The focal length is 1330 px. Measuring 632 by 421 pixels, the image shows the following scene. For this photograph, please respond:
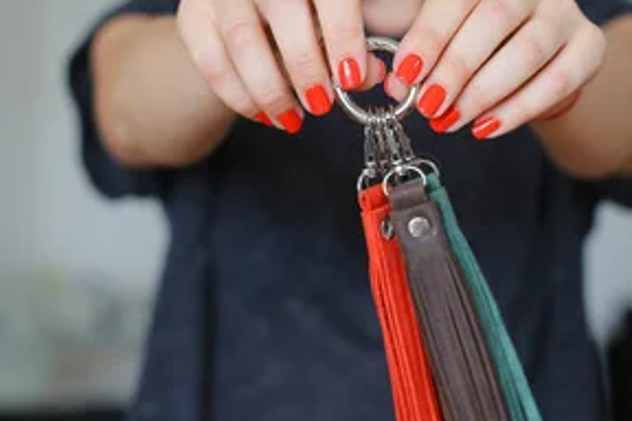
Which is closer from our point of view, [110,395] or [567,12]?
[567,12]

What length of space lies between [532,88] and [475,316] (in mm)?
89

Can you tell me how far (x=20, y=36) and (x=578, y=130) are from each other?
2.00m

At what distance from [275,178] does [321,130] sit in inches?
1.6

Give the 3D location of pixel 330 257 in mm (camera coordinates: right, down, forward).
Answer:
(8, 28, 781)

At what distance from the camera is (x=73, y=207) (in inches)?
101

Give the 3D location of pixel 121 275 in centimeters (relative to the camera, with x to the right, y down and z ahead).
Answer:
(-36, 12, 253)

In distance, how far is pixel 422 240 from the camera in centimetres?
49

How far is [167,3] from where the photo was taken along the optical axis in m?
0.76

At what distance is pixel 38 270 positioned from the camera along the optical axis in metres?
2.44

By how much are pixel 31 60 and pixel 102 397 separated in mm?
781

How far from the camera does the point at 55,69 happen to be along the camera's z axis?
2.56 meters

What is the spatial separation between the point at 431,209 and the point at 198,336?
30 cm

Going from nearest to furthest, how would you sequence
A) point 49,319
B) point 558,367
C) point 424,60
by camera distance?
1. point 424,60
2. point 558,367
3. point 49,319

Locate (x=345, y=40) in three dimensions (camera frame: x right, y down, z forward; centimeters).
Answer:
(1, -6, 47)

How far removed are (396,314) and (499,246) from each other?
29 centimetres

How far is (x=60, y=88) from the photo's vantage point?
2.54 m

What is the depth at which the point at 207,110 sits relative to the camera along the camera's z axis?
0.64m

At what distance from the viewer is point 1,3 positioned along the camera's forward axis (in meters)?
2.45

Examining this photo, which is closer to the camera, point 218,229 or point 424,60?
point 424,60

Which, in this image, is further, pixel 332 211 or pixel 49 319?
pixel 49 319

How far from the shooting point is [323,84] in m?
0.48

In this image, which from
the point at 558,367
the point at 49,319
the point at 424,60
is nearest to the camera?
the point at 424,60
